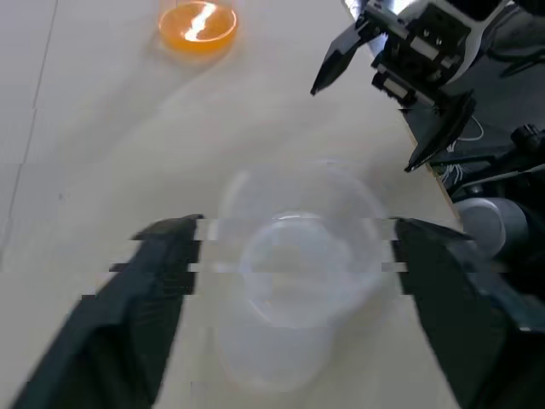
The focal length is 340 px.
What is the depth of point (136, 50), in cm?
40.2
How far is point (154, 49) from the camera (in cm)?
40.5
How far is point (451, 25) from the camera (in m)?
0.221
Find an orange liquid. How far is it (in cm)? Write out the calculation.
Position in the image: (199, 25)
Edges: (158, 26), (237, 26)
Size in the image = 237 - 158 = 79 px
True size ≈ 9.6 cm
Distance from the camera = focal length * true size / size in the image = 340 * 9.6 / 79 = 41.3 cm
